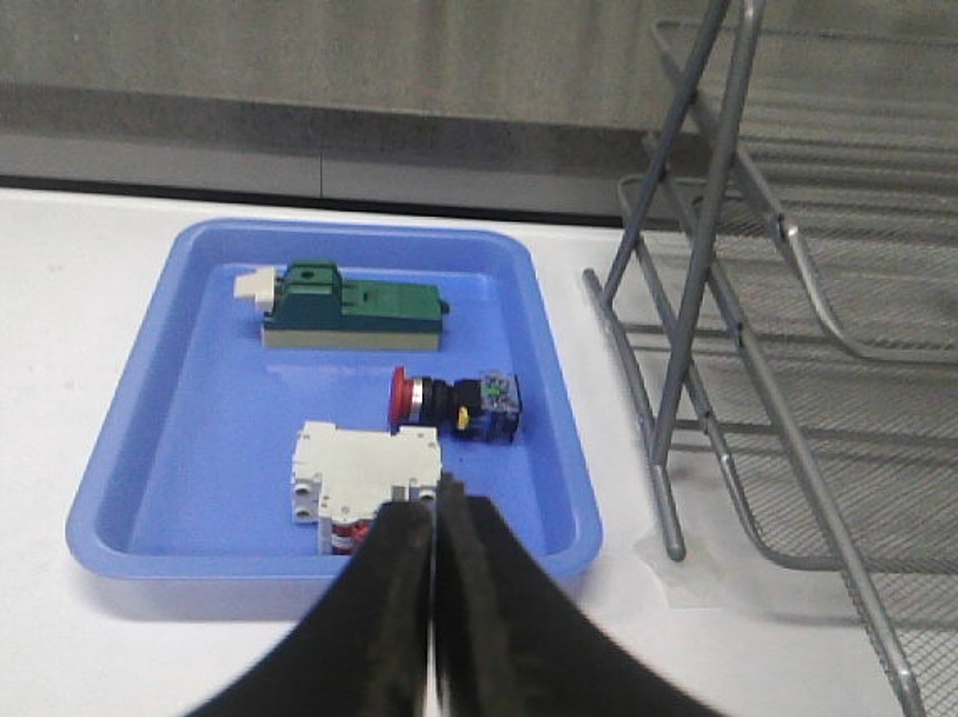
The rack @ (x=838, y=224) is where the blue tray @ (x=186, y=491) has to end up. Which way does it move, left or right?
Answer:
Right
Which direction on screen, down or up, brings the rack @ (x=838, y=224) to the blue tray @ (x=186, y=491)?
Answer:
Down
